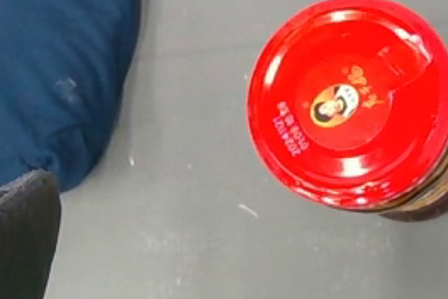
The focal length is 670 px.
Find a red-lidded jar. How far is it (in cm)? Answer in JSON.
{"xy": [362, 123], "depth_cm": 19.8}
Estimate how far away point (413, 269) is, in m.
0.315
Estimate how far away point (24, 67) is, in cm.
35.9
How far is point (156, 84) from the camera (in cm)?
38.7
